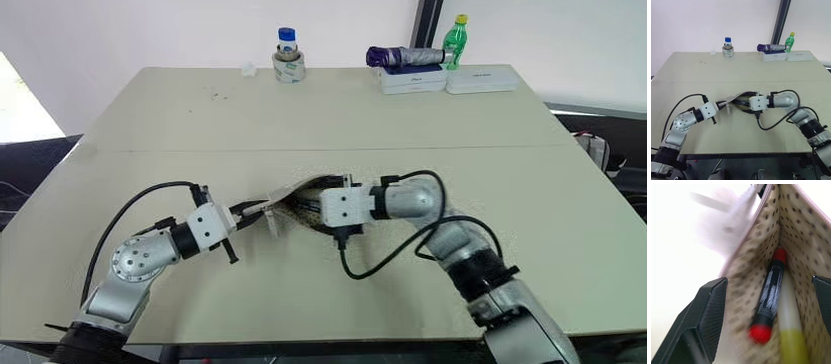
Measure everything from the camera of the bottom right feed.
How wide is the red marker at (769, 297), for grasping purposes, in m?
approx. 0.019 meters
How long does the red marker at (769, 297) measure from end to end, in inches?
approx. 4.1 inches
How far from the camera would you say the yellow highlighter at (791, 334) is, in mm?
approx. 145 millimeters
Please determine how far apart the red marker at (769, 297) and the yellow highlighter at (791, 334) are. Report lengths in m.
approx. 0.042 meters
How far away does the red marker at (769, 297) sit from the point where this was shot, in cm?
approx. 14.7 centimeters
